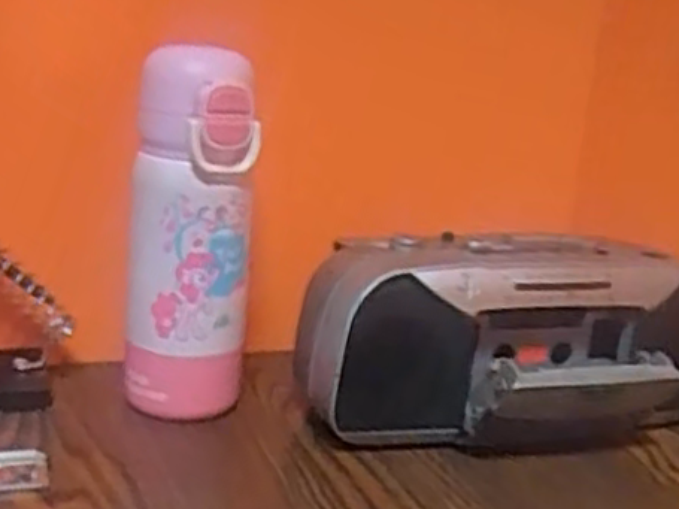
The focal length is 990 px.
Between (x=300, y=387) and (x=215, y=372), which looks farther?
(x=300, y=387)

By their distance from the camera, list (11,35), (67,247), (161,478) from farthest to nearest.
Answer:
1. (67,247)
2. (11,35)
3. (161,478)

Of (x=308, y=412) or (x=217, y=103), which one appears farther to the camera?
(x=308, y=412)

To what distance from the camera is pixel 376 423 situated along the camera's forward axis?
0.58 meters

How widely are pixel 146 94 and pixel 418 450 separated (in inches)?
10.52

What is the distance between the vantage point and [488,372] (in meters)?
0.56

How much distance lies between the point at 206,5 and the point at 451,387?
25.3cm

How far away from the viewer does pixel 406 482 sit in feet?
1.86

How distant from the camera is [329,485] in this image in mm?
561

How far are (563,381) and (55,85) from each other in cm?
37.5

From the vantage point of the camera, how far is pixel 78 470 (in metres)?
0.55

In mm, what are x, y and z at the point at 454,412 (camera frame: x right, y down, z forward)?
(67, 92, 574)

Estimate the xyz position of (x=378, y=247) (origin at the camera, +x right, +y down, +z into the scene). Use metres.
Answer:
(0.024, -0.005, 0.610)

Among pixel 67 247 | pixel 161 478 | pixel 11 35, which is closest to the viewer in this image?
pixel 161 478

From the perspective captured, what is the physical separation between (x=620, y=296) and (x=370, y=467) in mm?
180

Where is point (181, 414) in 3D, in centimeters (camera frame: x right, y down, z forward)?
(-9.8, 9.9, 60.9)

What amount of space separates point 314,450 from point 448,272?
136 millimetres

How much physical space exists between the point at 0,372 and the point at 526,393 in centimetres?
34.2

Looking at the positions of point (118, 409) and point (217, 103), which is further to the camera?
point (118, 409)

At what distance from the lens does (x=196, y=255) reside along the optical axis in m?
0.59

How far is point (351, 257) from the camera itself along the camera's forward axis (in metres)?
0.61

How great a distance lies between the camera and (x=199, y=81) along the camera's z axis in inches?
21.98

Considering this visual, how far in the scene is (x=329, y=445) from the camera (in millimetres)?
599
